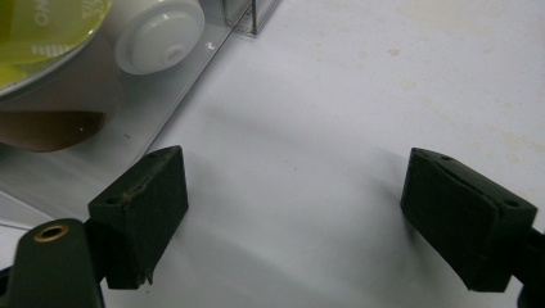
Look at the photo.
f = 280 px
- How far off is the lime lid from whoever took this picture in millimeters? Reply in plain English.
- 57 mm from the camera.
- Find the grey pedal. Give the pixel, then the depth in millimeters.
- I don't see any grey pedal in this image.
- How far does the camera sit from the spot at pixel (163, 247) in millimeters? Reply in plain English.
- 74 mm from the camera.
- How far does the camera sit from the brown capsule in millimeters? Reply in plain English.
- Close to 73 mm.
